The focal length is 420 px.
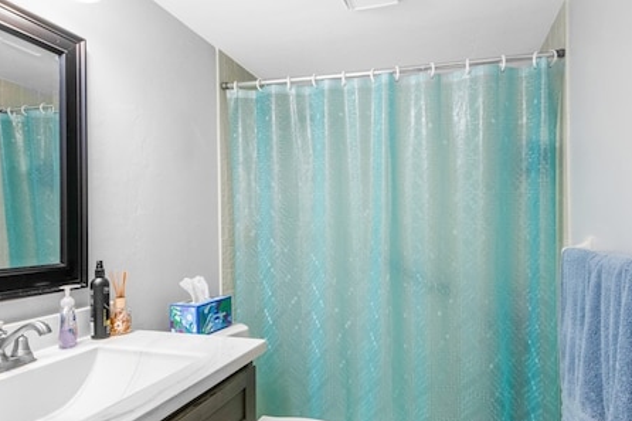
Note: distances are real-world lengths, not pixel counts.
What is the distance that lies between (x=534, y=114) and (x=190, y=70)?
4.77 ft

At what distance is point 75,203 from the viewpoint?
133 cm

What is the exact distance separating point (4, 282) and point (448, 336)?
1.52m

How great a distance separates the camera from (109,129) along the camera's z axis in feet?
4.88

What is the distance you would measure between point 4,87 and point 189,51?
0.85m

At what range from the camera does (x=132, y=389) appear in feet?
3.61

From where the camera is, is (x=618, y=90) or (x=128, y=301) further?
(x=128, y=301)

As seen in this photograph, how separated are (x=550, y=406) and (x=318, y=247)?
1.15 m

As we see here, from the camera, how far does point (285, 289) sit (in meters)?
1.95

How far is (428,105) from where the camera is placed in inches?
69.5

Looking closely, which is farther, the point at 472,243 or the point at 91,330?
the point at 472,243

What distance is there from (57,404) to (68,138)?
2.52ft

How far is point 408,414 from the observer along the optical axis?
173cm

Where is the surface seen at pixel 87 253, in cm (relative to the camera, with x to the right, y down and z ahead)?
(-73, 14, 136)

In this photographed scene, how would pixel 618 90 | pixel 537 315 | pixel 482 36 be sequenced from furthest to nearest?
pixel 482 36 → pixel 537 315 → pixel 618 90

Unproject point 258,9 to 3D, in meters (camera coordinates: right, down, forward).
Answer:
(-0.22, -0.79, 1.74)

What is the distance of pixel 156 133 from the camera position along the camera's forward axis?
1697 mm

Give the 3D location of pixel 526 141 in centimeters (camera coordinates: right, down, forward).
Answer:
(83, -27, 163)

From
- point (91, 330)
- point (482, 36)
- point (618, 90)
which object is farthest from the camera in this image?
point (482, 36)

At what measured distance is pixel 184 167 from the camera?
1.84m

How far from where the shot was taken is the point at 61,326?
4.03 ft

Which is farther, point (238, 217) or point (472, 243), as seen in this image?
point (238, 217)

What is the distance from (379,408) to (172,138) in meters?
1.46
